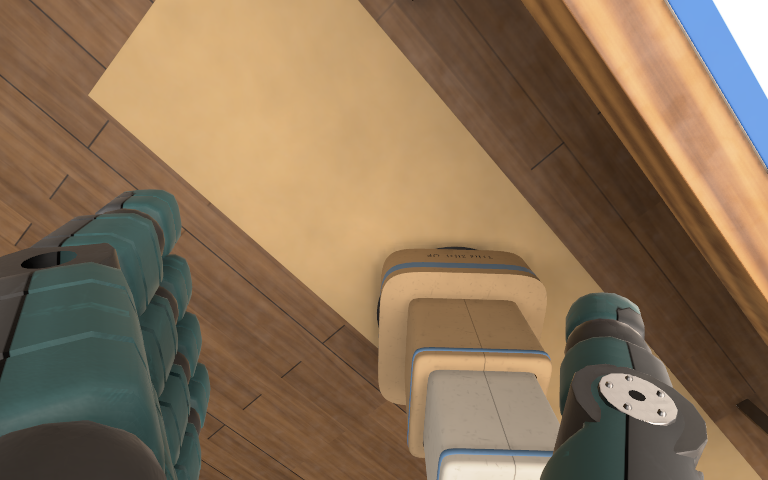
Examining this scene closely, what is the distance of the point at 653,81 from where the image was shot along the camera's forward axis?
37.0 centimetres

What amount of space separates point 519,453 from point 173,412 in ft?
2.40

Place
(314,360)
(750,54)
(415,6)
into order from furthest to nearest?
(314,360) > (415,6) > (750,54)

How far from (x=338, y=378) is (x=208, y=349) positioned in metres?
0.51

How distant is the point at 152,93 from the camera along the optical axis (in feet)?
3.69

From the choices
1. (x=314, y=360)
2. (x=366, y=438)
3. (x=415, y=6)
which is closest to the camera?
(x=415, y=6)

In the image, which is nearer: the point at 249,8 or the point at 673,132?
the point at 673,132

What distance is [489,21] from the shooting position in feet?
3.46

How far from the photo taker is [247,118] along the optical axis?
3.768ft

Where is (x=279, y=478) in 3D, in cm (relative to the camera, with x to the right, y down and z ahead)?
(-46.9, 107.1, 171.7)

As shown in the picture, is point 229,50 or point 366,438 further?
point 366,438

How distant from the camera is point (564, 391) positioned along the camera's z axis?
124mm

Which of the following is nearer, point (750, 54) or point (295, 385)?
point (750, 54)

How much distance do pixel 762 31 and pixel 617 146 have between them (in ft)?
2.98

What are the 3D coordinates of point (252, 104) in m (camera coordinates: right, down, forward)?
(-0.390, -0.402, 1.134)

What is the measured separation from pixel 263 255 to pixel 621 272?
124.0cm

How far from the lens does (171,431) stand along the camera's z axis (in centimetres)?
12.2

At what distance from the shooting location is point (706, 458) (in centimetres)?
163.4

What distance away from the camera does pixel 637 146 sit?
0.44m

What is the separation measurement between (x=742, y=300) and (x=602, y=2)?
45.0 cm

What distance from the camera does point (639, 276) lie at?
133.1cm

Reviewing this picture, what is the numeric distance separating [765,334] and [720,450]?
5.188 ft

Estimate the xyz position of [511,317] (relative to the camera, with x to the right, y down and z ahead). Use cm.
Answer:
(35.2, 21.4, 105.7)
